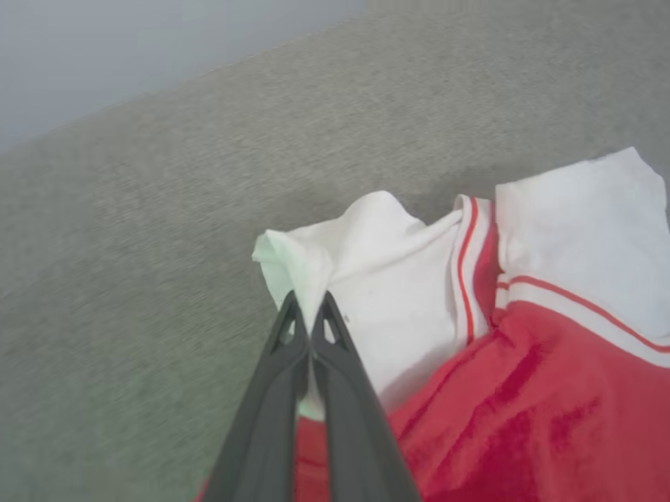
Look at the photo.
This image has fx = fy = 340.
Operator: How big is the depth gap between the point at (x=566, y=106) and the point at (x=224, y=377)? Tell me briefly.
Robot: 0.076 metres, approximately.
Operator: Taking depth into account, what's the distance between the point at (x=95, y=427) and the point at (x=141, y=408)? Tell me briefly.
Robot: ~0.024 metres
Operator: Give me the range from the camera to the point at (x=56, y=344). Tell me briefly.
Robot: Close to 0.170 metres.
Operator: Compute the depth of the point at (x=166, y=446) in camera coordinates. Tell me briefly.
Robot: The point at (x=166, y=446) sits about 0.165 metres away.
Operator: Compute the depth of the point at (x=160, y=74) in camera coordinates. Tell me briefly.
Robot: 0.295 metres, roughly.
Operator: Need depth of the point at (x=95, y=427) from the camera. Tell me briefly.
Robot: 0.163 metres.
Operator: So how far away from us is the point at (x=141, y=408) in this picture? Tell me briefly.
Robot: It's roughly 0.168 metres from the lens.
